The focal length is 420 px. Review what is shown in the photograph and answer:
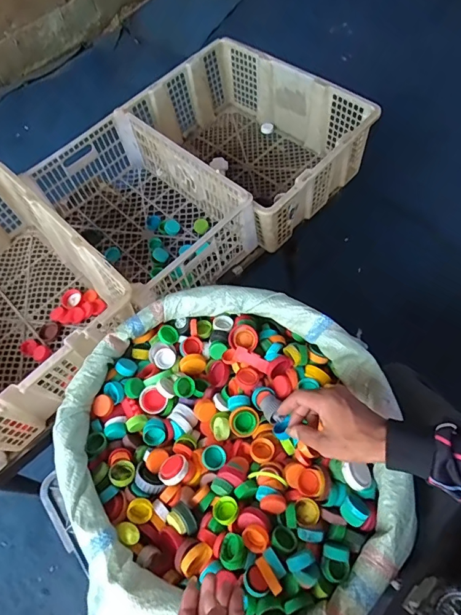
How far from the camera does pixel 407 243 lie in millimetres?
1614

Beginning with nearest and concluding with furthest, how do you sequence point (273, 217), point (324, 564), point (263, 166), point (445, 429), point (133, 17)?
point (445, 429) → point (324, 564) → point (273, 217) → point (263, 166) → point (133, 17)

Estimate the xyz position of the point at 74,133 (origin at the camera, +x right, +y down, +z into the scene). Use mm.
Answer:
(-736, -820, 2006)

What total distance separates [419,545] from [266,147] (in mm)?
922

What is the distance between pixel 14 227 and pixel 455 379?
1.301 m

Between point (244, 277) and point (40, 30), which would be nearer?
point (244, 277)

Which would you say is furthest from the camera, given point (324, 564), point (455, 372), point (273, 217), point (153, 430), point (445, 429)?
point (455, 372)

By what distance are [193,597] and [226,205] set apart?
65.4 cm

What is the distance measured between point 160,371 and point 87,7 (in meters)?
2.438

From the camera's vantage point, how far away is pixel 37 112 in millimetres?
2029

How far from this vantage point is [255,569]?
1.570ft

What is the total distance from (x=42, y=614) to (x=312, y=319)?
1.035 m

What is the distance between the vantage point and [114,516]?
53.8 cm

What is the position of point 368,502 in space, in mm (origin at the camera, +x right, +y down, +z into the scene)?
(170, 241, 523)

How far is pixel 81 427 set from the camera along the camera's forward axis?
0.592 m

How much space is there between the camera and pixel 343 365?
1.892ft

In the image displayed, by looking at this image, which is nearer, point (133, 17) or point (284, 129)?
point (284, 129)

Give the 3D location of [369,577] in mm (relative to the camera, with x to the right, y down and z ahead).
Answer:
(153, 296, 466)

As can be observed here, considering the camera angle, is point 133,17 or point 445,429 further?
point 133,17

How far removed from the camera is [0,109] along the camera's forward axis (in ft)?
6.722

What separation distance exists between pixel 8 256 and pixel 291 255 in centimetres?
80.4

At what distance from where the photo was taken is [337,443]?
454 mm

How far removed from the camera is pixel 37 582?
42.53 inches
